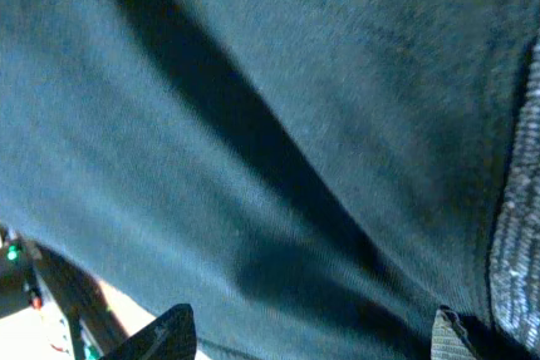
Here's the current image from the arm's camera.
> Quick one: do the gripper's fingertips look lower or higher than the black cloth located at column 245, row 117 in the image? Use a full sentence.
The gripper's fingertips are lower in the image.
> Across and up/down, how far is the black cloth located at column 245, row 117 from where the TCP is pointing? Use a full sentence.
To line the gripper up with the black cloth located at column 245, row 117, it should move 0.9 inches to the left and 1.6 inches up.
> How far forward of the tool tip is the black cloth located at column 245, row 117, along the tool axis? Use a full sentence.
The black cloth located at column 245, row 117 lies ahead of the gripper tips, along the gripper axis, by 1.8 inches.
